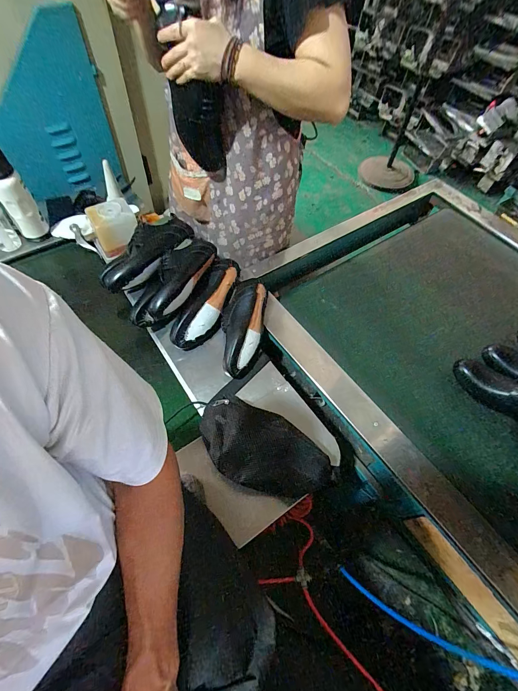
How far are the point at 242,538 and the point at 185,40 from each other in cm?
90.3

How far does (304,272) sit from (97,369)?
90.9 cm

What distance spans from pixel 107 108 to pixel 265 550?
57.12 inches

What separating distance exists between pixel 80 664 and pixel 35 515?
0.243 m

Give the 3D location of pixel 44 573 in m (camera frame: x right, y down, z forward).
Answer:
(-0.183, 0.195, 0.258)

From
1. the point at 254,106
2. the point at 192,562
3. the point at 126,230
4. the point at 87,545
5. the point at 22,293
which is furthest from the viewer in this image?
the point at 126,230

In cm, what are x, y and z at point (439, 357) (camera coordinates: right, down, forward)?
(46.5, 3.4, 84.5)

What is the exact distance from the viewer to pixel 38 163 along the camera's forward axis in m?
1.133

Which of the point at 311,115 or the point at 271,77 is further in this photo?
the point at 311,115

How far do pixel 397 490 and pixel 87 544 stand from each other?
0.671 metres

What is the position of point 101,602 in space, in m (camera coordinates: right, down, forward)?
(-0.184, 0.301, 0.355)

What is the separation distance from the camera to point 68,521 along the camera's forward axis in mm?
281

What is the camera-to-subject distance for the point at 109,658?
337mm

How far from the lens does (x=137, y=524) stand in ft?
1.226

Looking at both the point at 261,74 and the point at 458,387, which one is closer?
the point at 261,74

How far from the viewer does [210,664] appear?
1.265 feet

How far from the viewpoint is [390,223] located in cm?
127.9

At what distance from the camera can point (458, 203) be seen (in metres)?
1.274

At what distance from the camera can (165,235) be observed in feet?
2.728

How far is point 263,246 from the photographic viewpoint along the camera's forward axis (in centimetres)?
96.9

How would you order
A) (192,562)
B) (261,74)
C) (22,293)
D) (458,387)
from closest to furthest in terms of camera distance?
(22,293) → (192,562) → (261,74) → (458,387)

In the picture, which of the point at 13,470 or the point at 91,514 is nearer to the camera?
the point at 13,470

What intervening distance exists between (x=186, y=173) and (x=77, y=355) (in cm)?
77.8
